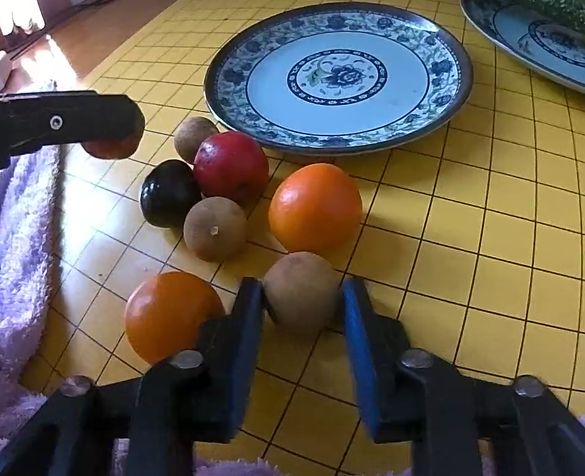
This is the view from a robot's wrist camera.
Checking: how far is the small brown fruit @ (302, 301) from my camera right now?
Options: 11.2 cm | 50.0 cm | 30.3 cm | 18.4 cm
11.2 cm
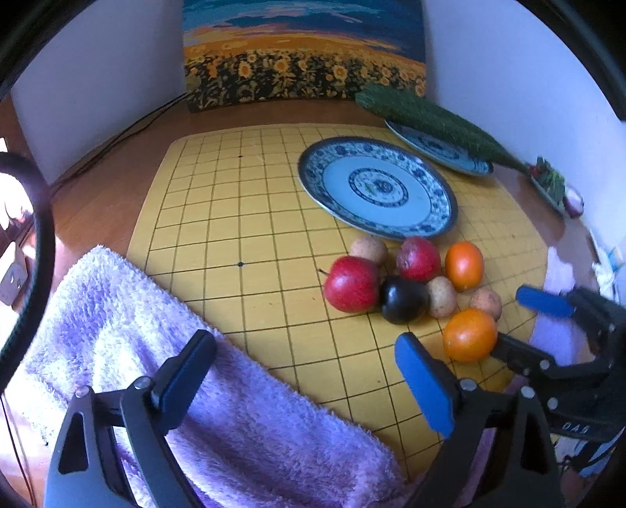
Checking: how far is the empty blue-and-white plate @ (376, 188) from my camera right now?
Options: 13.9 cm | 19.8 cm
19.8 cm
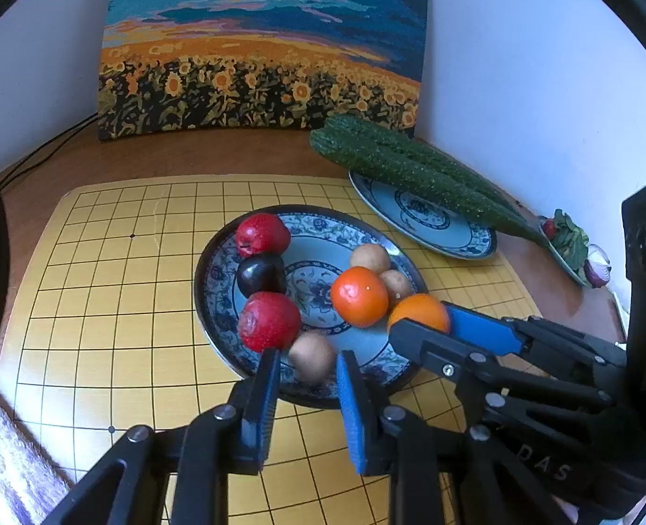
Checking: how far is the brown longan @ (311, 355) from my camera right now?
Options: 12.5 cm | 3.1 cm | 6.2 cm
12.5 cm
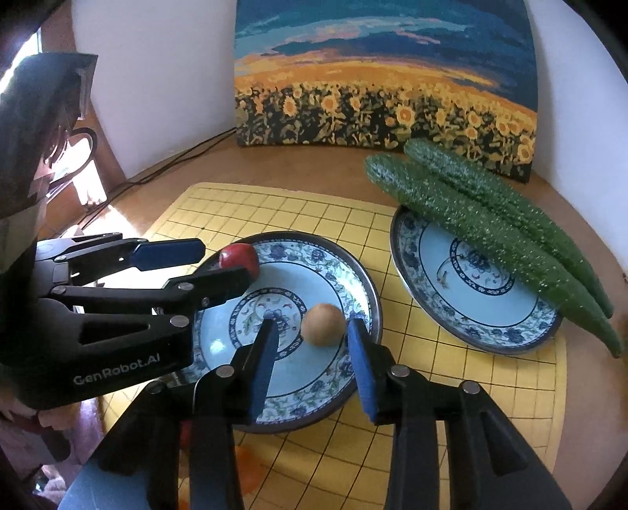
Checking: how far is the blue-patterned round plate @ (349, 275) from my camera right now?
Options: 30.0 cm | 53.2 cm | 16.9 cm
16.9 cm
